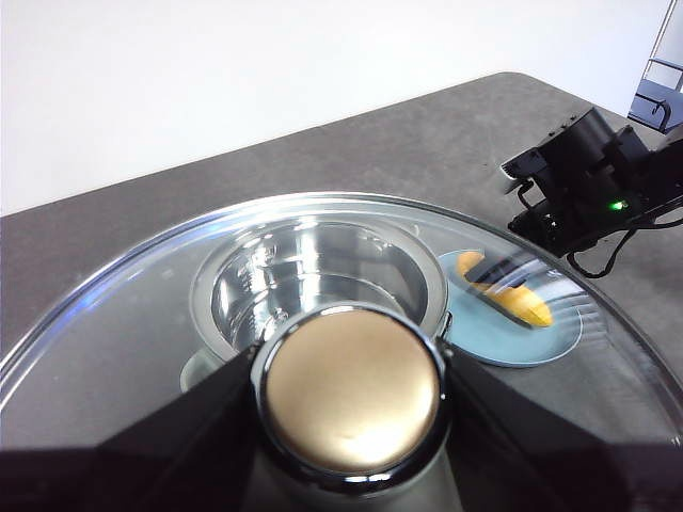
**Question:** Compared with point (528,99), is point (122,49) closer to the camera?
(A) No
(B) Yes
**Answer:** B

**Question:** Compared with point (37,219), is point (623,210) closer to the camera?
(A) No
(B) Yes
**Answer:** B

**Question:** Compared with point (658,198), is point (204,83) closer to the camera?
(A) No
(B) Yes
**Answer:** A

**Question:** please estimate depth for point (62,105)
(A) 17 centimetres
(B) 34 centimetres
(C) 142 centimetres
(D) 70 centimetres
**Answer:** D

